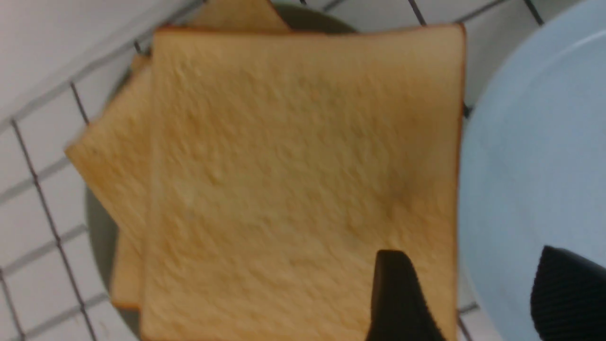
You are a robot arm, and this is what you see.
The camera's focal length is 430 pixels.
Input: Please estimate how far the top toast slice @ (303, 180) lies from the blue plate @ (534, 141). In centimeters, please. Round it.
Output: 11 cm.
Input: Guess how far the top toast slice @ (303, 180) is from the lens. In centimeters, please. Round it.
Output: 17 cm.
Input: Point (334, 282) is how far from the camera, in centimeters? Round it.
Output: 17 cm.
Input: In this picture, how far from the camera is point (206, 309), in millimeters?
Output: 176 mm.
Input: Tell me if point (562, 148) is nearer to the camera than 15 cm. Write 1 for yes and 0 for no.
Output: 0
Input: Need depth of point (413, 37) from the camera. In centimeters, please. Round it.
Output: 17 cm.
